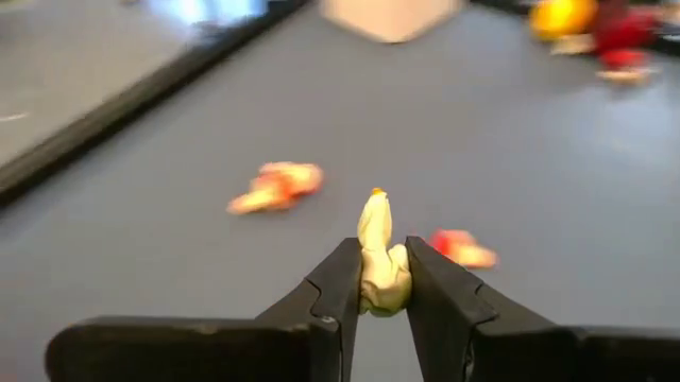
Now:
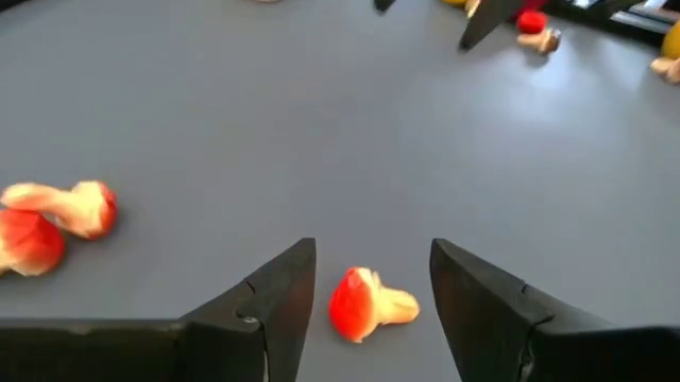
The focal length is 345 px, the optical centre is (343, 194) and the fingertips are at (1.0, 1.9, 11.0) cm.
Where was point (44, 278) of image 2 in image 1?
[284, 214]
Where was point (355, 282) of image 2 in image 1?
[445, 241]
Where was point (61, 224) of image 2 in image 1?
[288, 185]
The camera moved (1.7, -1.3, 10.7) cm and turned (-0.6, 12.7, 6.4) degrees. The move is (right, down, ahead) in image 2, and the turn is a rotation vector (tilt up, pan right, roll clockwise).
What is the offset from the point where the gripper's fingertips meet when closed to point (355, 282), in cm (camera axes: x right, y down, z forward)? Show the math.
In image 1: (445, 241)
Lens distortion: small
With the camera's turn undone = (445, 241) rotated by (0.6, -12.7, -6.4) degrees = (370, 228)
Disparity in y = 228 - 282 = -54 px
Pixels from centre = 228 - 194 = 34 px
Depth = (focal length * move down - pixels from centre * move ahead) / disparity = (345 * (-1.3) - 34 * 10.7) / (-54) = (-448.5 - 363.8) / (-54) = -812.3 / (-54) = 15.0 cm
Right of the camera = (x - centre x) * depth / focal length = (355 - 343) * 15.0 / 345 = 0.5 cm
Down from the camera = (y - centre y) * depth / focal length = (282 - 194) * 15.0 / 345 = 3.8 cm
Offset = (right, down, depth) - fingertips = (0.5, 3.8, 15.0) - (1.0, 1.9, 11.0) = (-0.5, 1.9, 4.0) cm
Would the fingertips close on that exact spot? no
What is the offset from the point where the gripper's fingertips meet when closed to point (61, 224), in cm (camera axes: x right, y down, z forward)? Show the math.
In image 1: (288, 185)
Lens distortion: small
With the camera's turn undone = (288, 185) rotated by (0.6, -12.7, -6.4) degrees = (205, 192)
Disparity in x = 205 - 61 = 144 px
Pixels from centre = 205 - 343 = -138 px
Depth = (focal length * move right - pixels from centre * move ahead) / disparity = (345 * 1.7 - (-138) * 10.7) / 144 = (586.5 - (-1476.6)) / 144 = 2063.1 / 144 = 14.3 cm
Right of the camera = (x - centre x) * depth / focal length = (61 - 343) * 14.3 / 345 = -11.7 cm
Down from the camera = (y - centre y) * depth / focal length = (224 - 194) * 14.3 / 345 = 1.2 cm
Offset = (right, down, depth) - fingertips = (-11.7, 1.2, 14.3) - (1.0, 1.9, 11.0) = (-12.7, -0.7, 3.3) cm
Would the fingertips close on that exact spot? no
